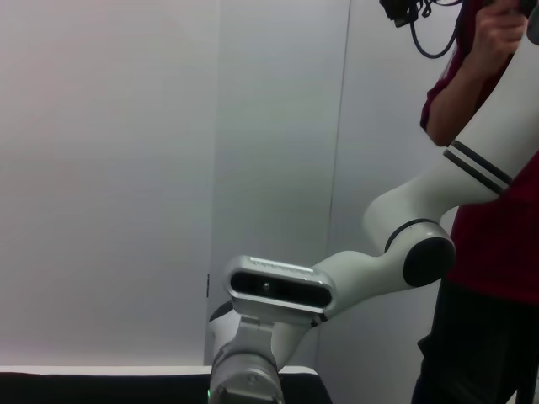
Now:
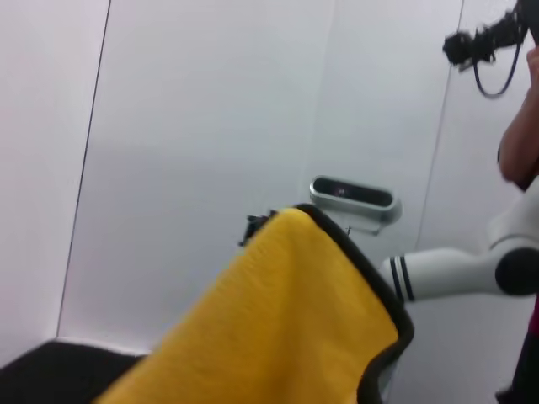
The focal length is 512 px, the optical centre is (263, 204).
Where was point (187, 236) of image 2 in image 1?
[95, 240]
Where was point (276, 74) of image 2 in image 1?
[169, 47]
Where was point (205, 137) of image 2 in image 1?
[98, 128]
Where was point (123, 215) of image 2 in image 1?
[16, 228]
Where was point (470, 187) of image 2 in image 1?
[379, 129]
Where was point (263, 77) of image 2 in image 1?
[154, 52]
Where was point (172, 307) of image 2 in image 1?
[91, 316]
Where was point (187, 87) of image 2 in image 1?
[66, 73]
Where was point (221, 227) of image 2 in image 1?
[132, 224]
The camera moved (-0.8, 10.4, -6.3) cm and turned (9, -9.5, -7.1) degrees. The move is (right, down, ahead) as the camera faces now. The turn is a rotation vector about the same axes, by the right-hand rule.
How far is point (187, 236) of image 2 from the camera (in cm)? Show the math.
In image 1: (95, 240)
Lens distortion: small
Without the rotation = (95, 240) rotated by (-9, 9.5, 7.1) degrees = (175, 304)
Parallax in y = 304 - 236 = 68 px
Pixels from centre = 304 - 204 = 100 px
Depth = (focal length × move down - pixels from centre × move ahead) / parallax = (512 × 10.4 - 100 × (-6.3)) / 68 = (5324.8 - (-630)) / 68 = 5954.8 / 68 = 87.6 cm
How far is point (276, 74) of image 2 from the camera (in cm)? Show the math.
In image 1: (169, 47)
Lens distortion: small
Without the rotation = (169, 47) rotated by (-9, 9.5, 7.1) degrees = (271, 128)
Parallax in y = 128 - 74 = 54 px
Pixels from centre = 128 - 204 = -76 px
Depth = (focal length × move down - pixels from centre × move ahead) / parallax = (512 × 10.4 - (-76) × (-6.3)) / 54 = (5324.8 - 478.8) / 54 = 4846 / 54 = 89.7 cm
